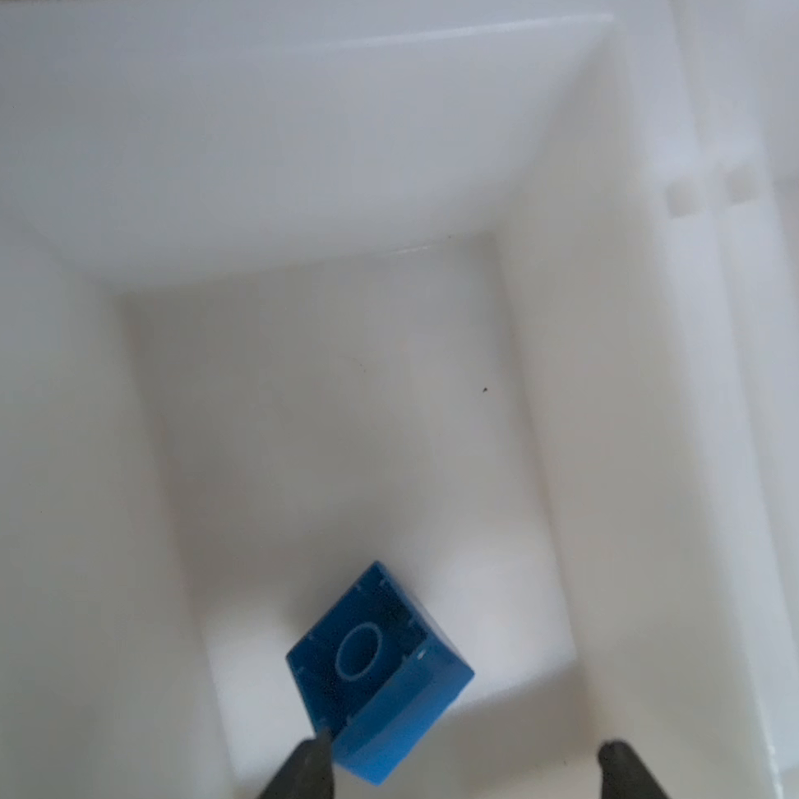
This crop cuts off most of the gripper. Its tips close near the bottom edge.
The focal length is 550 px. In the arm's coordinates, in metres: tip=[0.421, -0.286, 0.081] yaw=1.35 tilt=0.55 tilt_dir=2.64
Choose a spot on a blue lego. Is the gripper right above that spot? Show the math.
Blue lego: pixel (382, 675)
Spot straight below the gripper: (439, 707)
Offset right in the image ≈ -0.013 m
Offset up in the image ≈ 0.006 m
Image right, in the arm's axes = (cos(yaw), sin(yaw)) = (cos(1.35), sin(1.35)) = (0.219, 0.976)
Image up, in the arm's axes = (-sin(yaw), cos(yaw)) = (-0.976, 0.219)
Move = offset right × image right + offset up × image up = -0.013 × (0.219, 0.976) + 0.006 × (-0.976, 0.219) = (-0.009, -0.011) m
New position = tip + move = (0.421, -0.286) + (-0.009, -0.011) = (0.412, -0.297) m
Distance to move = √((-0.009)² + (-0.011)²) = 0.014 m
Lined up (within 0.02 m)? 0.014 < 0.02, so yes
